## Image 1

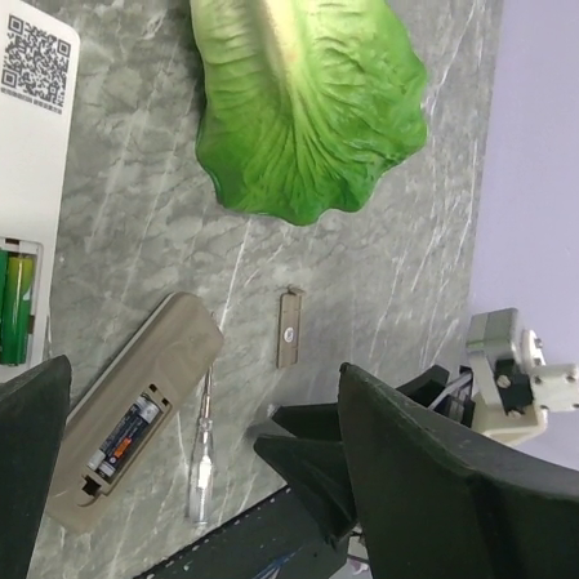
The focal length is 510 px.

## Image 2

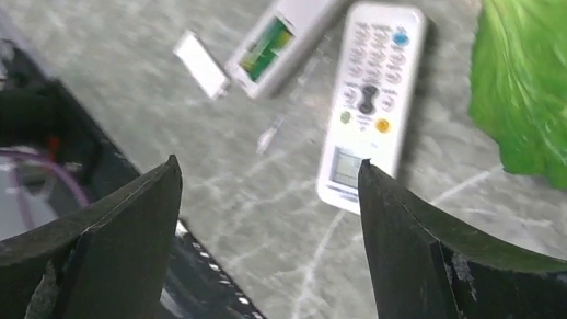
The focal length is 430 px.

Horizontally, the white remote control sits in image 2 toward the right.
